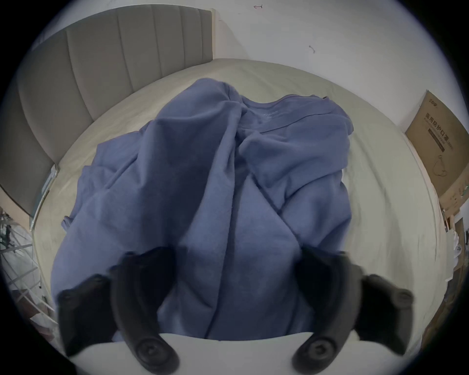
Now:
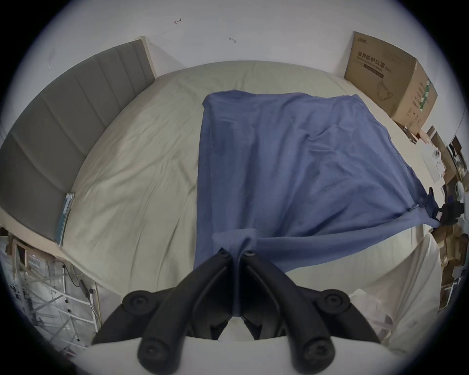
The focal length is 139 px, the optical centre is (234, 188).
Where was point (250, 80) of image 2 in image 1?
[338, 103]
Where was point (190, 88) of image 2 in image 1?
[261, 80]
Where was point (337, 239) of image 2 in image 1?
out of view
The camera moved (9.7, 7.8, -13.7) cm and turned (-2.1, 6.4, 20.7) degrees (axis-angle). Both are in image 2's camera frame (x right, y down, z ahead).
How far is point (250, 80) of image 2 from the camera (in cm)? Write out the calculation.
In image 1: (338, 103)
Lens distortion: too large to triangulate
Estimated depth ≈ 42.5 cm
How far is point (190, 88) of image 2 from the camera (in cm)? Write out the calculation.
In image 1: (261, 80)
Lens distortion: too large to triangulate
Estimated depth ≈ 42.1 cm
